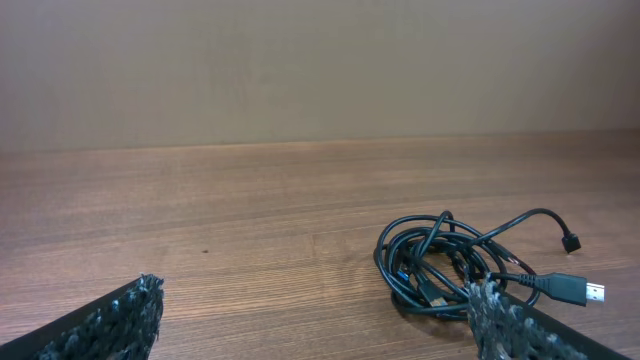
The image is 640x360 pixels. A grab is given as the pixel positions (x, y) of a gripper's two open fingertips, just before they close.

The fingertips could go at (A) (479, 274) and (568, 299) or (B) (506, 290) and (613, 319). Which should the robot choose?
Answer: B

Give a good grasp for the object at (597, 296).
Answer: [[506, 287], [613, 326]]

